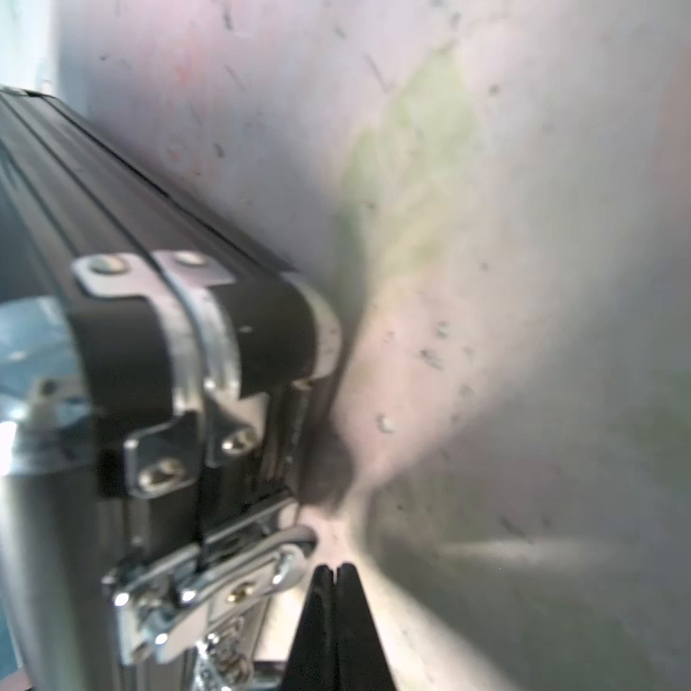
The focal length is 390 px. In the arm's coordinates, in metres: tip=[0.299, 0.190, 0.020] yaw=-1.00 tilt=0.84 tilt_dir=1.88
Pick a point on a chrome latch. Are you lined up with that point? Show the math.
Chrome latch: pixel (224, 586)
Spot straight below the gripper: (362, 557)
Error right in the picture ≈ -0.006 m
Error up in the picture ≈ 0.011 m, after correcting for the viewing angle (in raw pixels, the point is below the landing spot)
Picture right, in the arm's axes = (cos(yaw), sin(yaw)) = (cos(-1.00), sin(-1.00)) = (0.540, -0.841)
Picture up, in the arm's axes = (-sin(yaw), cos(yaw)) = (0.841, 0.540)
Move = error right × picture right + error up × picture up = -0.006 × (0.540, -0.841) + 0.011 × (0.841, 0.540) = (0.006, 0.011) m
Target = tip + move = (0.299, 0.190) + (0.006, 0.011) = (0.305, 0.201) m
Length of the move = √(0.006² + 0.011²) = 0.013 m
Lined up (within 0.02 m)? 0.013 < 0.02, so yes
